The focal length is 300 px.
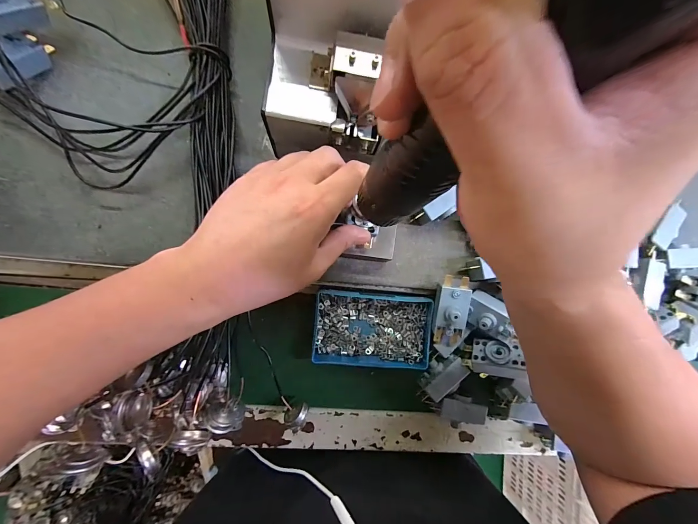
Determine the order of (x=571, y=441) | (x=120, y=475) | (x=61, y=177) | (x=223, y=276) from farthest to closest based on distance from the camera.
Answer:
(x=120, y=475)
(x=61, y=177)
(x=571, y=441)
(x=223, y=276)

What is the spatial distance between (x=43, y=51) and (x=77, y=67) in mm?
22

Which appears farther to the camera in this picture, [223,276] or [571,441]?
[571,441]

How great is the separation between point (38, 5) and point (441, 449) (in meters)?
0.532

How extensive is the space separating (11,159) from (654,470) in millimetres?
520

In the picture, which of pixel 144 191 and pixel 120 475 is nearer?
pixel 144 191

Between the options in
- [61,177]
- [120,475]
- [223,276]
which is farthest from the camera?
[120,475]

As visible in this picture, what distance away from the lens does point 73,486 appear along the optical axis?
52.6 cm

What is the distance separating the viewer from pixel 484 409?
302 mm

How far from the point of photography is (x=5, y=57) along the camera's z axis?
233 mm

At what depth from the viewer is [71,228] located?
265 mm

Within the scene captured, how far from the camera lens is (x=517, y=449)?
0.327 m

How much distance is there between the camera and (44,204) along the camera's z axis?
0.869 feet

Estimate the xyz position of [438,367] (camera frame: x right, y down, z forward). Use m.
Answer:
(0.091, 0.107, 0.309)

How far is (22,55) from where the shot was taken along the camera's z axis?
24.6cm

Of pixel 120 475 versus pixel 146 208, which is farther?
pixel 120 475

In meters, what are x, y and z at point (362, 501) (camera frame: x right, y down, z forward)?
(0.011, 0.204, 0.258)

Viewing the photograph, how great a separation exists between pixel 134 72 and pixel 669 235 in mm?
532

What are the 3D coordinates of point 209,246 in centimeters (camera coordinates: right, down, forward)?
(-8.0, -0.9, 17.5)

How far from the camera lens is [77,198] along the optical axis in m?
0.268

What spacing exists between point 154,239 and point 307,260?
0.172 meters

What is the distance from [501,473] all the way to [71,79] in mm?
1409

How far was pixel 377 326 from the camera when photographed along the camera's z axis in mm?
315
